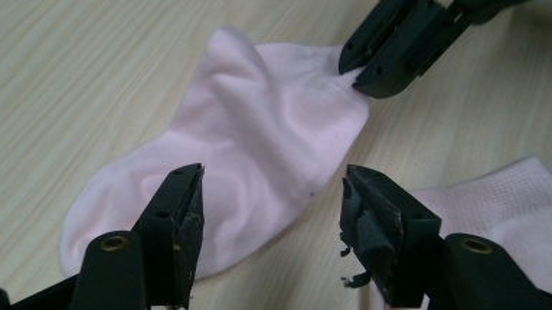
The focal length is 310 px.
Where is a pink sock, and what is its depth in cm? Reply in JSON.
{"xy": [270, 118], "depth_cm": 11.8}
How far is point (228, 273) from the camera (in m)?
0.134
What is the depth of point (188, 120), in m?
0.147
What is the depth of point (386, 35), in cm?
12.7
